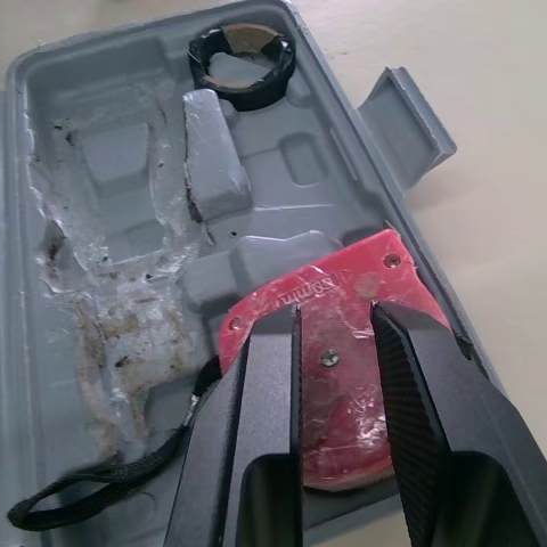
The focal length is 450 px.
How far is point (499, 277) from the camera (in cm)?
15.3
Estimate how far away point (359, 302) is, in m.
0.122
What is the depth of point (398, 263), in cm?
12.5
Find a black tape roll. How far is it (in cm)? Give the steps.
Location: (242, 39)
Edge pixels: (192, 72), (294, 61)
Span in the image = √((294 - 192)² + (72 - 61)²) = 103 px
Real span ≈ 4.2 cm
Distance = focal length · real span / span in the image = 450 · 4.2 / 103 = 18.3 cm
